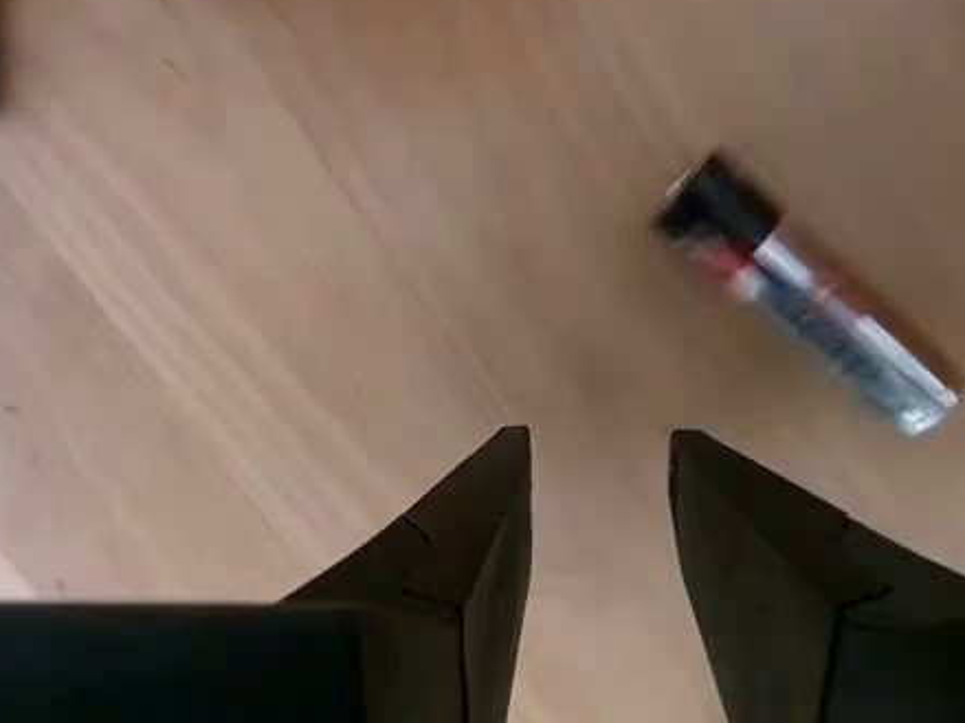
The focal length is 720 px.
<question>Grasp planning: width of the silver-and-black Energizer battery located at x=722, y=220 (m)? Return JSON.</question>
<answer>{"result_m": 0.012}</answer>
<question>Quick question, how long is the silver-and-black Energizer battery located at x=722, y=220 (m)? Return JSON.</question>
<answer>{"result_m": 0.055}</answer>
